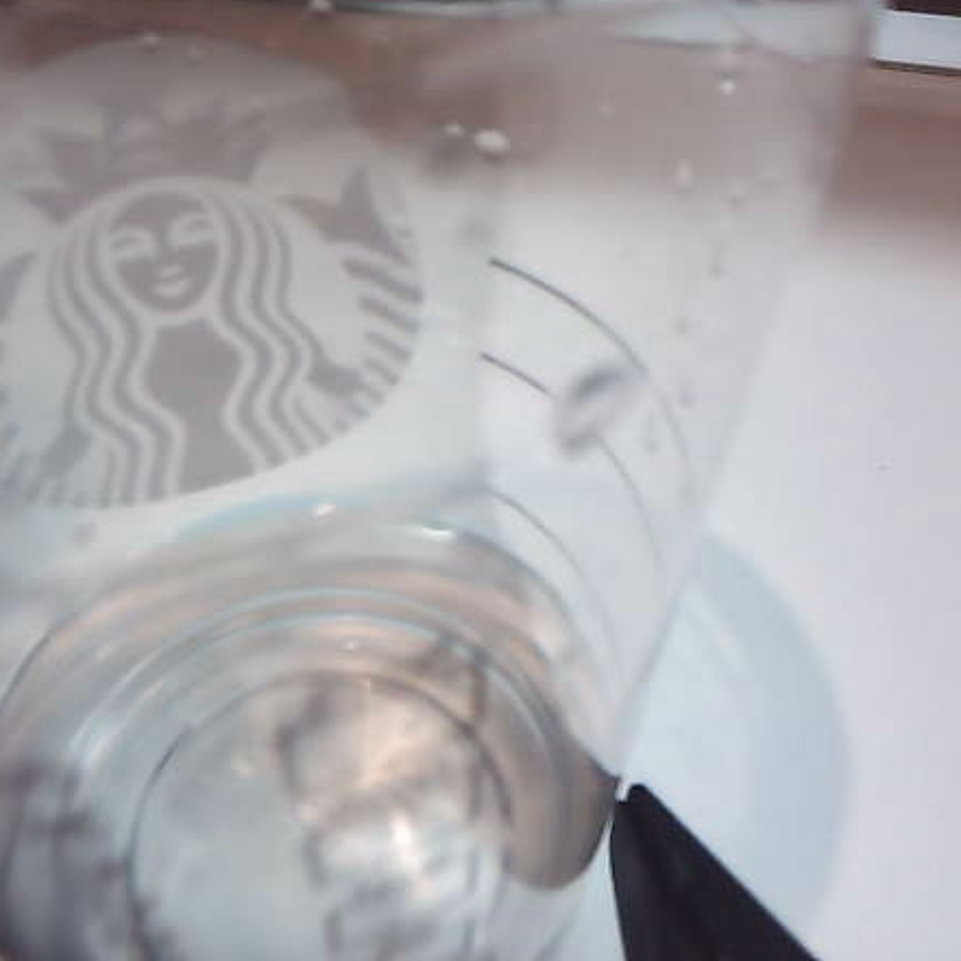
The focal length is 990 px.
[request] How distant is the coffee cup near (x=295, y=463) from the gripper fingertips (mm)?
[reply] 123
